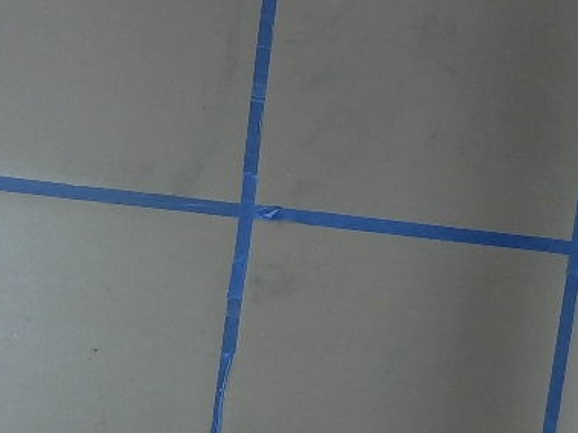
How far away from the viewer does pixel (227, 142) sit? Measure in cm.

Approximately 48.7 centimetres.

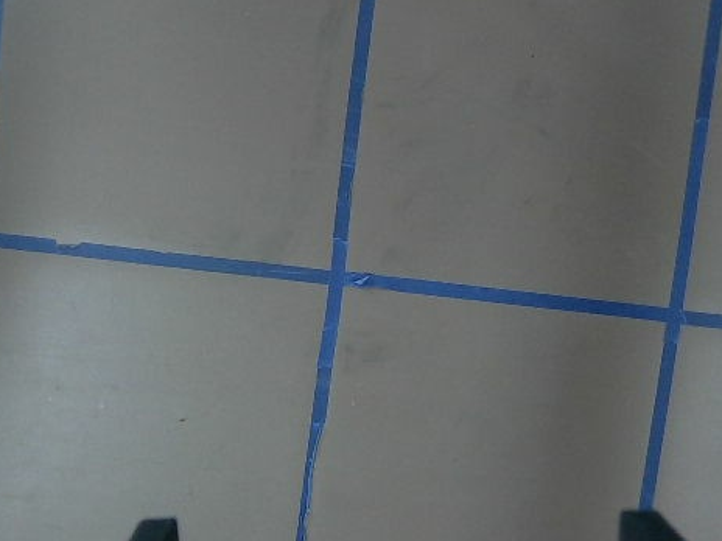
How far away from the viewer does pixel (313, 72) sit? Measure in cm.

Approximately 48.3 centimetres.

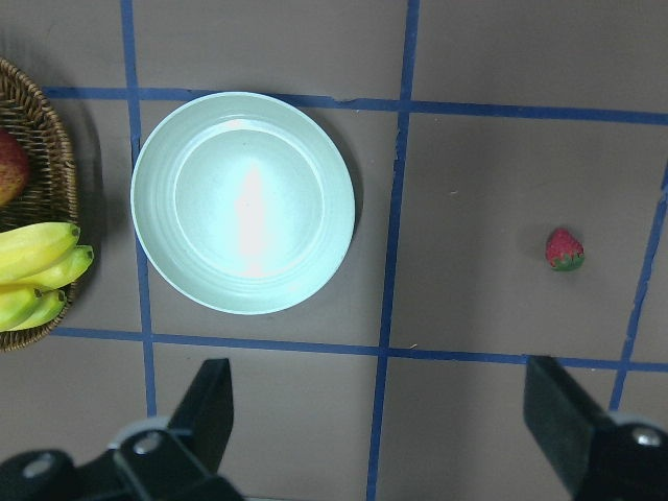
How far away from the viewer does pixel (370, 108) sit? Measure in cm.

Approximately 42.7 centimetres.

